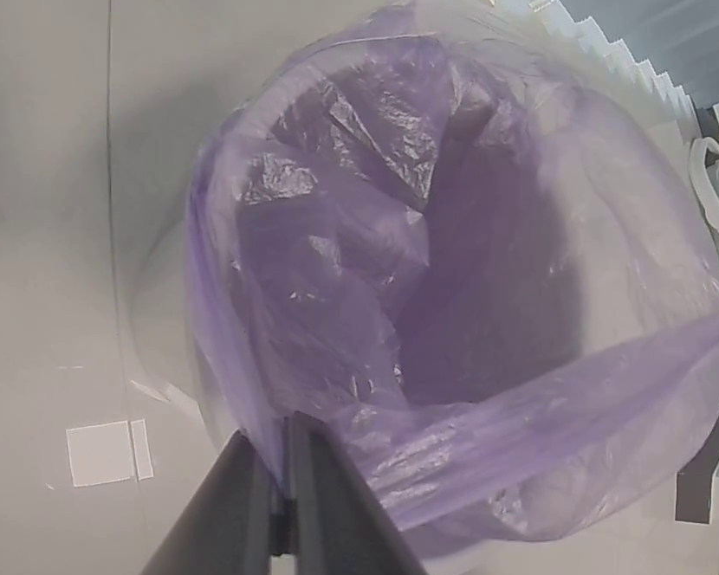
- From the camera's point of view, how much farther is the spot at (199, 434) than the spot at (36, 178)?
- 74 millimeters
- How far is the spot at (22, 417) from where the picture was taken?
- 268 millimeters
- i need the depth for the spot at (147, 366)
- 332 millimeters
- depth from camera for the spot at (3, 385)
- 261 millimeters
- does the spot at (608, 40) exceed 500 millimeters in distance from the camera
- yes
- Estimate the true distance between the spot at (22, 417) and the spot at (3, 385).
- 27 millimeters
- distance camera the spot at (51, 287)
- 288 millimeters
